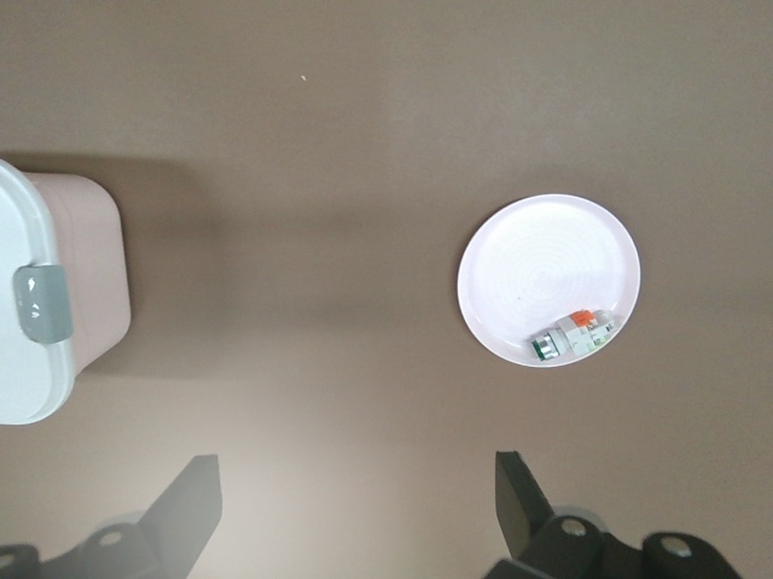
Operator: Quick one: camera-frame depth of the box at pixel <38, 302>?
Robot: Somewhere near 37.4 centimeters.
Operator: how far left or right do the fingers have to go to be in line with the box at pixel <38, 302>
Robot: Something like 27.1 centimeters left.
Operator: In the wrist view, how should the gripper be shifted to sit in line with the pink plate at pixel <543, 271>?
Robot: Slide 17.8 centimeters right and 4.2 centimeters up.
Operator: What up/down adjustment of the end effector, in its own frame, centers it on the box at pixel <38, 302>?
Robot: Just 2.6 centimeters up.
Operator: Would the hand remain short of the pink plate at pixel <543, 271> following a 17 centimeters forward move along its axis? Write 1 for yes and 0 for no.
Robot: 1
